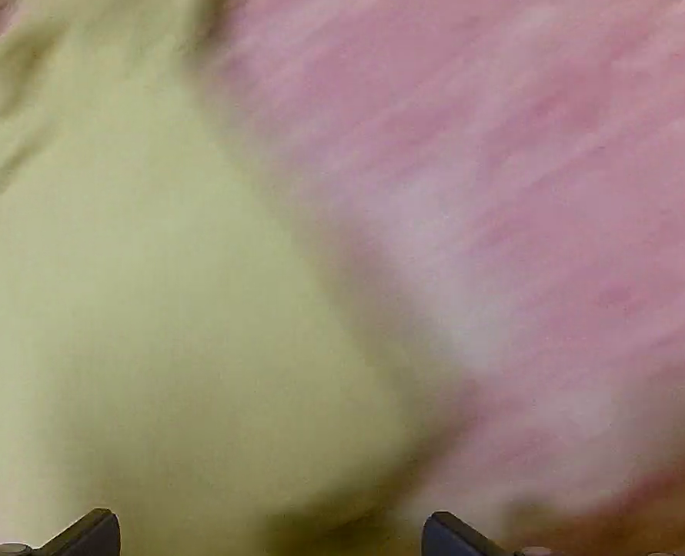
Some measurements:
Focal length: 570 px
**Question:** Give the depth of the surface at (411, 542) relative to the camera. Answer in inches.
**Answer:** 7.1 inches.

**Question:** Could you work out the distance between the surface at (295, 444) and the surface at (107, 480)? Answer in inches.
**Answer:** 4.7 inches.

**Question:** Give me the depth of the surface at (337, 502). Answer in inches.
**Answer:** 7.7 inches.

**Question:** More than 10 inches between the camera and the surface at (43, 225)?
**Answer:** Yep.

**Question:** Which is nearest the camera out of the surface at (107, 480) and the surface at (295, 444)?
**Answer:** The surface at (295, 444).

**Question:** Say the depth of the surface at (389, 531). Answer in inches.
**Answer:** 7.3 inches.

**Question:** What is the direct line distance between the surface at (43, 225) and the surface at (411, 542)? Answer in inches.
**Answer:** 11.3 inches.

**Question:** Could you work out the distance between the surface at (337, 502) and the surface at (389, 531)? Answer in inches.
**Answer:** 0.9 inches.

